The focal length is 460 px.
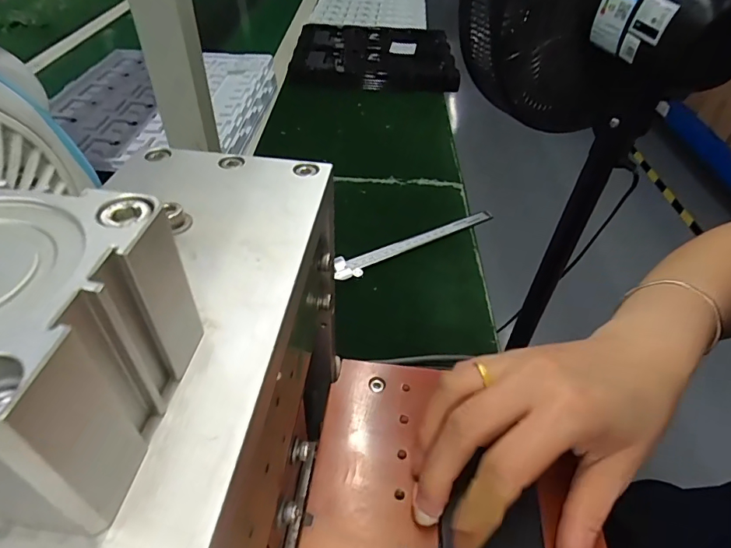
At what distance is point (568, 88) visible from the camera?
0.551 m

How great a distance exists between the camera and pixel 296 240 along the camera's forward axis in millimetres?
149

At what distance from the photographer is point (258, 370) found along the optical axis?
0.373ft

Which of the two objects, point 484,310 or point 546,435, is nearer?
point 546,435

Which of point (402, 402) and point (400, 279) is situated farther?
point (400, 279)

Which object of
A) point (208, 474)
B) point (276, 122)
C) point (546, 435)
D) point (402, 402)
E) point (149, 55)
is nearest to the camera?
point (208, 474)

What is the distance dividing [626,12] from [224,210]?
1.683 ft

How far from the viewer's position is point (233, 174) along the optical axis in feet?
0.579

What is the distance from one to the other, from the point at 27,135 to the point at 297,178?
26.2cm

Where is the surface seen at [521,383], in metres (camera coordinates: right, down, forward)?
(0.071, 0.050, 0.209)

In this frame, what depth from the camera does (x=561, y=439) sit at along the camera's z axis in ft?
0.635

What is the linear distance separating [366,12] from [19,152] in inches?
41.84

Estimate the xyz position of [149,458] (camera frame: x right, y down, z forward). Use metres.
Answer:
(-0.046, 0.039, 0.098)

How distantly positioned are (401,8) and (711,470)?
1172 mm

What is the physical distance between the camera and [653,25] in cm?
44.6

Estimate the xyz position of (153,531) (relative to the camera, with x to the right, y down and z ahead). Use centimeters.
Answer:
(-4.0, 4.9, 8.7)

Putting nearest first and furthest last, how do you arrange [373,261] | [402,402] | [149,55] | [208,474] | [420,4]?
[208,474], [402,402], [149,55], [373,261], [420,4]

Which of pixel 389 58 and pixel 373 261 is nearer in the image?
pixel 373 261

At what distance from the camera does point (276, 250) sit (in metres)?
0.146

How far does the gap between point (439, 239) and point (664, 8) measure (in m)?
0.308

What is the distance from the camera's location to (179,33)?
15.97 inches

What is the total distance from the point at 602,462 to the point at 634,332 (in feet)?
0.260

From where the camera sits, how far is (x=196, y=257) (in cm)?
14.2
